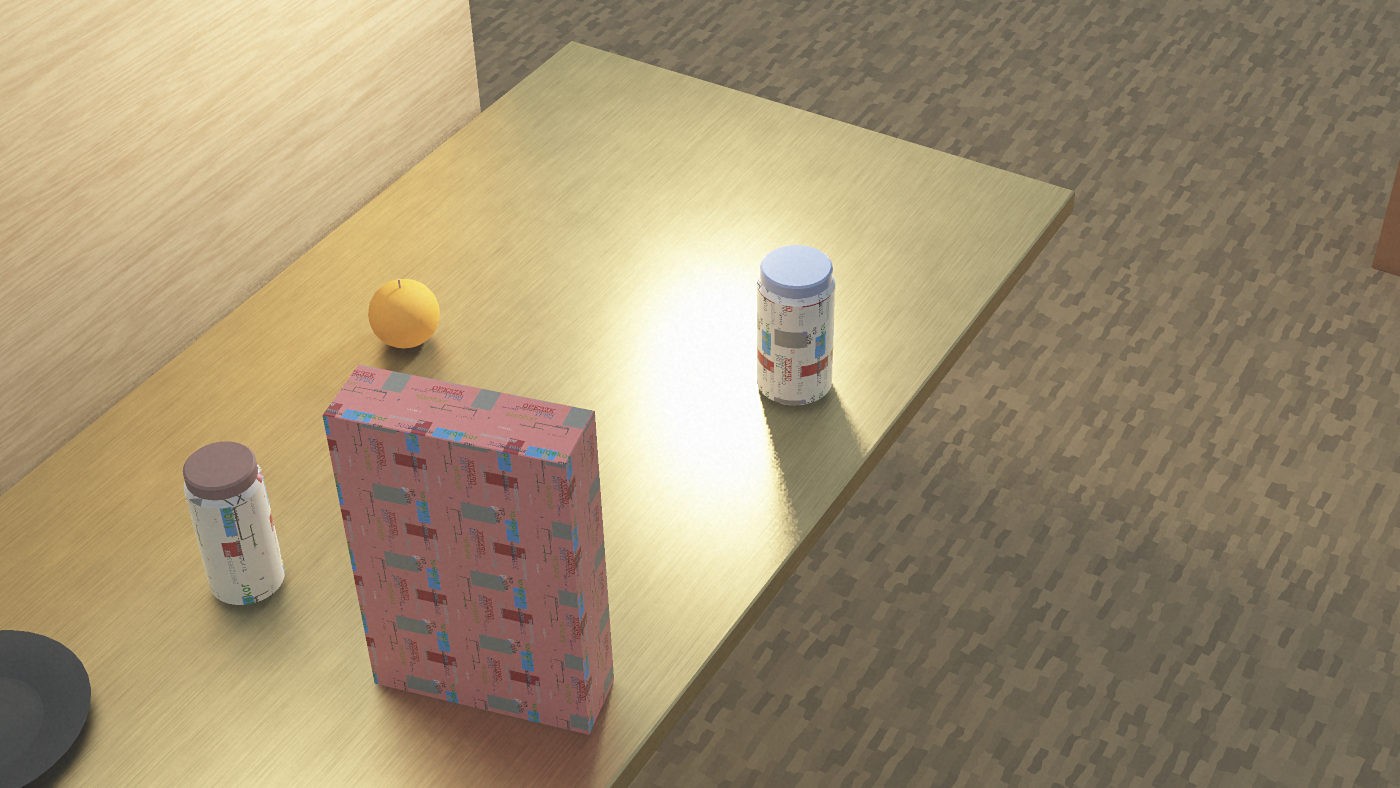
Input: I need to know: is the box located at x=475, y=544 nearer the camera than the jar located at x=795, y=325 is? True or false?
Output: True
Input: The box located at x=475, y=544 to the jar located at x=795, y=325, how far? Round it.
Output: Close to 0.5 meters.
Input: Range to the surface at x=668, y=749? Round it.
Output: It's about 2.6 meters away.
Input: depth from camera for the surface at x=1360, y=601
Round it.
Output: 2.8 meters, roughly.
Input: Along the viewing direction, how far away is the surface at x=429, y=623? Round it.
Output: 1.5 meters from the camera.
